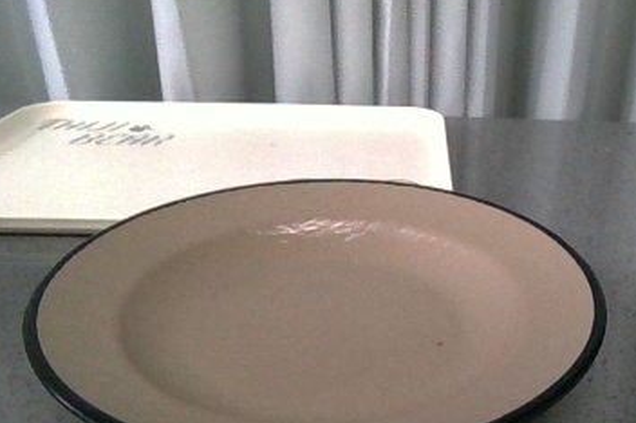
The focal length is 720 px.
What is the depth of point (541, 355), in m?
0.26
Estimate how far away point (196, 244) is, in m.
0.34
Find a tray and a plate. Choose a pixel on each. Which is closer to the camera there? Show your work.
Tray: at (60, 165), depth ≈ 55.8 cm
Plate: at (318, 322), depth ≈ 32.3 cm
Depths: 32.3 < 55.8
Closer to the camera: plate
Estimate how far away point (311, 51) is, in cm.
67.1
